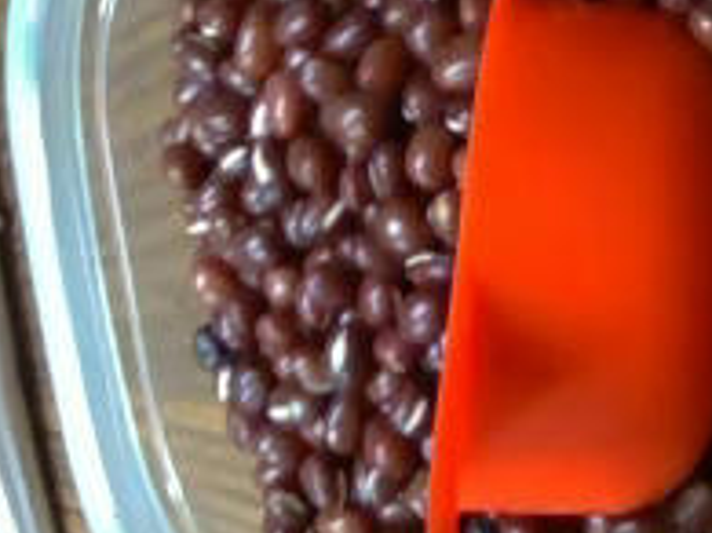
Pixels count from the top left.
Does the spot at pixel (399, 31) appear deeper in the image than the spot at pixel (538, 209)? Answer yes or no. Yes
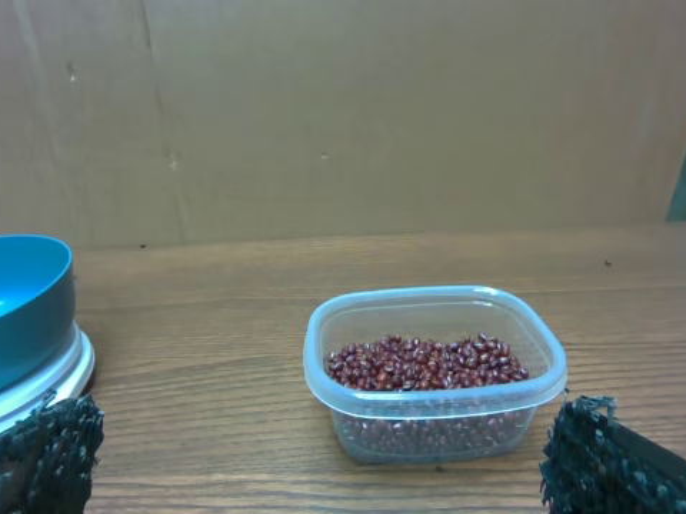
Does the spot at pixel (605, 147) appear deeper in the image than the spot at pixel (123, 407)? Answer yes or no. Yes
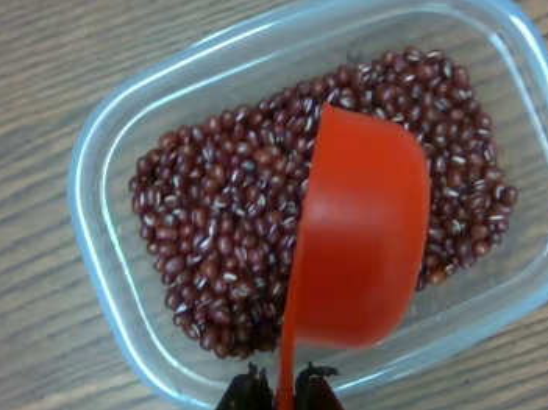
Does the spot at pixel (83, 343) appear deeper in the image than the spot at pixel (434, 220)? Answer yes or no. Yes
